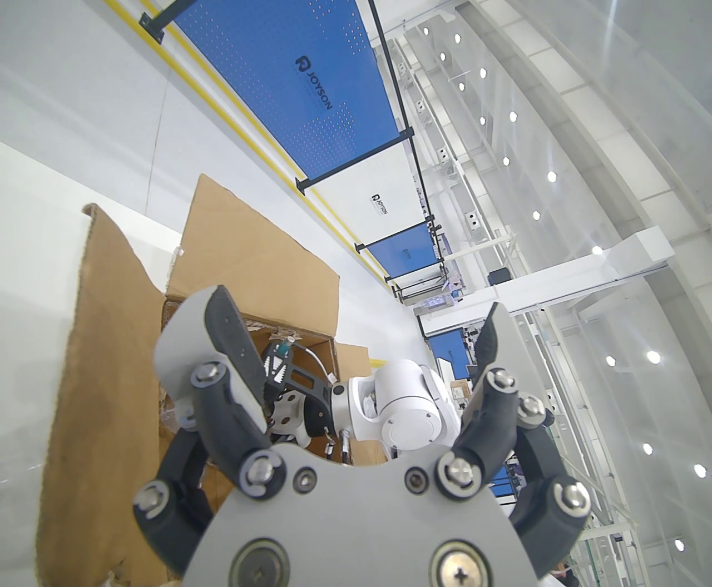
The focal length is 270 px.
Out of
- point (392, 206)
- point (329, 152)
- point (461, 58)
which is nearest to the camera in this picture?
point (329, 152)

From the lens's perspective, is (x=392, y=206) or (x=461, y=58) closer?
(x=392, y=206)

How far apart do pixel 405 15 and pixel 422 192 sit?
6108 millimetres

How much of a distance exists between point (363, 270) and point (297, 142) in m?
1.93

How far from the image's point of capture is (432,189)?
7062 mm

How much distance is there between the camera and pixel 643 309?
4.91 metres

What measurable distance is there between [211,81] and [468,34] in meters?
7.91

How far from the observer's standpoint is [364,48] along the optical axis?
160.3 cm

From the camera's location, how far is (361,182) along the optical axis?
103.33 inches

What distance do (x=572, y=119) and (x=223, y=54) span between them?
6.51m

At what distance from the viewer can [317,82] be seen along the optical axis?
1756 millimetres

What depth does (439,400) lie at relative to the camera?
32.8 cm

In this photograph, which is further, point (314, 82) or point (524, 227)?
point (524, 227)

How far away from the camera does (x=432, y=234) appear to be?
12.160ft

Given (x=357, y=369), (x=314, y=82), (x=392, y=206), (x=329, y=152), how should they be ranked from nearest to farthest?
(x=357, y=369) → (x=314, y=82) → (x=329, y=152) → (x=392, y=206)

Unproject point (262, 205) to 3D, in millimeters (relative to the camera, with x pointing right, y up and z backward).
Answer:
(-709, 626, -1875)

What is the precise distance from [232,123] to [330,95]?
27.94 inches

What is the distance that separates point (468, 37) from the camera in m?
6.37

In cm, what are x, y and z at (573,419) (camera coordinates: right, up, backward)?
(501.4, -300.2, -603.8)

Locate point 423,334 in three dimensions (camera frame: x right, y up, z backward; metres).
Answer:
(1.563, -1.054, -6.782)

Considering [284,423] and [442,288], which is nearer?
[284,423]

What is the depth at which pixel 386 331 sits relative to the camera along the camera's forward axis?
3951mm

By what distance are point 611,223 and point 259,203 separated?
21.589 feet
